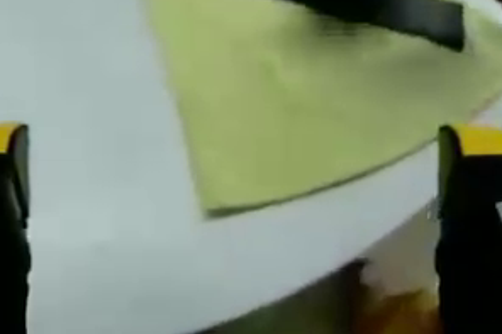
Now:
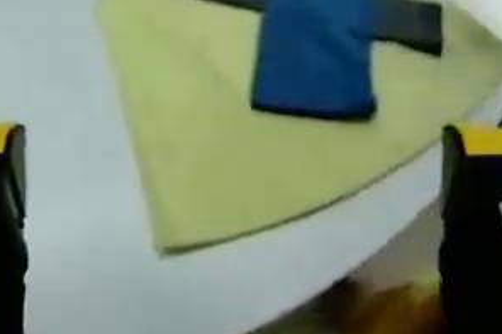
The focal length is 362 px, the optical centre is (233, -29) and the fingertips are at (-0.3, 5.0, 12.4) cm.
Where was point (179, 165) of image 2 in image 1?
[222, 137]
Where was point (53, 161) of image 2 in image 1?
[95, 138]
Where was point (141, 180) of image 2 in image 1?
[187, 149]
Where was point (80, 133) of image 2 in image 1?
[124, 110]
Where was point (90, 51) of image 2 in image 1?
[135, 34]
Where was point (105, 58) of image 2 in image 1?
[150, 40]
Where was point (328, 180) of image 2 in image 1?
[360, 154]
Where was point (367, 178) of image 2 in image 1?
[398, 153]
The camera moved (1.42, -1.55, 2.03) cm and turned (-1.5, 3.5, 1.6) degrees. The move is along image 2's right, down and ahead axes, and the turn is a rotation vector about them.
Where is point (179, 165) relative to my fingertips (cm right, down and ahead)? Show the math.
Same point in image 1: (222, 137)
Lens distortion: too large to triangulate
Depth ≈ 18.3 cm
Right of the camera ≈ -3.0 cm
Down from the camera ≈ 11.0 cm
Offset = (right, down, depth) − fingertips = (-3.0, 11.0, 18.3) − (-0.3, 5.0, 12.4) = (-2.7, 6.0, 5.9) cm
Is that point where the fingertips would close? no
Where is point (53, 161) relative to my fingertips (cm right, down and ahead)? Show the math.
Same point in image 1: (95, 138)
Lens distortion: too large to triangulate
Depth ≈ 16.8 cm
Right of the camera ≈ -10.3 cm
Down from the camera ≈ 11.0 cm
Offset = (right, down, depth) − fingertips = (-10.3, 11.0, 16.8) − (-0.3, 5.0, 12.4) = (-10.0, 6.0, 4.4) cm
Is that point where the fingertips would close? no
